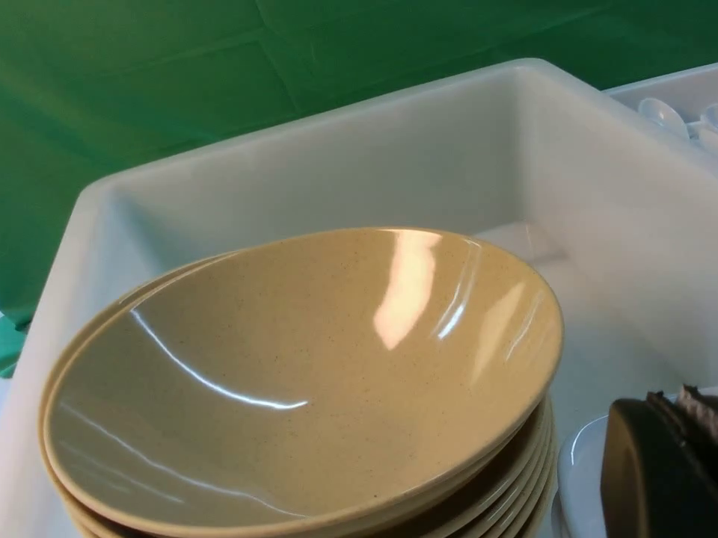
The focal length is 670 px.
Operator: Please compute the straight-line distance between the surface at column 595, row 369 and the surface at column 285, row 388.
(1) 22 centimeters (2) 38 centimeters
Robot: (1)
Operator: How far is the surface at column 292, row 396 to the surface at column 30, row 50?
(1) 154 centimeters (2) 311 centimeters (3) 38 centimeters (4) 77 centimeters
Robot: (3)
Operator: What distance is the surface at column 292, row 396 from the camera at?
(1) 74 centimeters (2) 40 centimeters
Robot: (2)
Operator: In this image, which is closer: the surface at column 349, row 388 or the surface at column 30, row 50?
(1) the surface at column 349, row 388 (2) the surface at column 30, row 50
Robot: (1)
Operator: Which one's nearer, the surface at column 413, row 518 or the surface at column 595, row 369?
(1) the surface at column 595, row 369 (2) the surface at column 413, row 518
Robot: (2)
